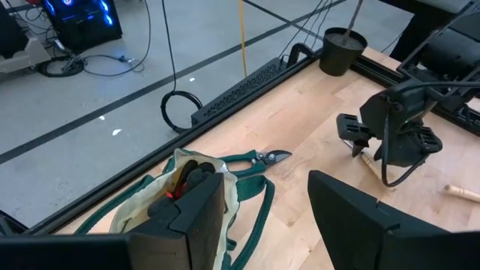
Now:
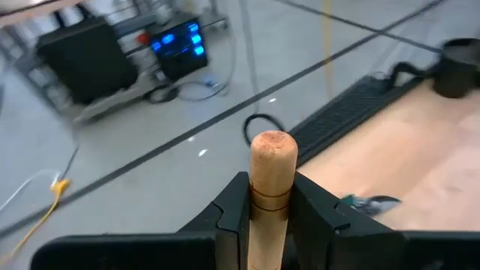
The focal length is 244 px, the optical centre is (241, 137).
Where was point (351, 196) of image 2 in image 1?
[254, 151]
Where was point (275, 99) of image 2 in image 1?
[194, 78]
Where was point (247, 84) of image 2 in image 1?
[167, 62]
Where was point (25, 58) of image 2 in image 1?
out of view
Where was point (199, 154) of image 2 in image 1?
[113, 134]
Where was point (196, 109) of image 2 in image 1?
[107, 86]
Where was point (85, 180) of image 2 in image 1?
out of view
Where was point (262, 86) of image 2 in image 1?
[179, 64]
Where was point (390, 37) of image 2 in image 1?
[298, 28]
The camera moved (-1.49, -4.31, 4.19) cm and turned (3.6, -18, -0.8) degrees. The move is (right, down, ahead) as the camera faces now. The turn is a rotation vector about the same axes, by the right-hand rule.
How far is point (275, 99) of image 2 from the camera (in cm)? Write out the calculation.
Same point in image 1: (194, 78)
Lens distortion: small
Corrected for the turn = (194, 78) rotated by (-3.6, 18, 0.8) degrees = (272, 95)
Parallax in y = 95 - 99 = -4 px, too small to triangulate
Depth by eye ≈ 202.8 cm
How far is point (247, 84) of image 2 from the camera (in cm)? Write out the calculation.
Same point in image 1: (167, 62)
Lens distortion: small
Corrected for the turn = (167, 62) rotated by (-3.6, 18, 0.8) degrees = (247, 81)
Parallax in y = 81 - 84 = -3 px, too small to triangulate
Depth by eye ≈ 222.7 cm
